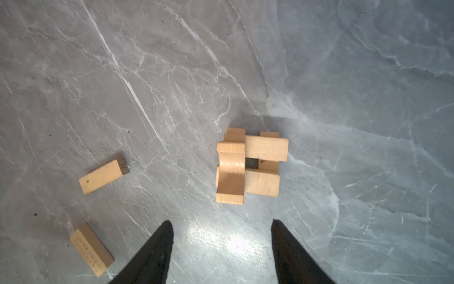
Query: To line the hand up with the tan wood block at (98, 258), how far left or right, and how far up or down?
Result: 188 mm to the left, then 178 mm down
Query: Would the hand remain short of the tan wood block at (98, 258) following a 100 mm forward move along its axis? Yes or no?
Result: no
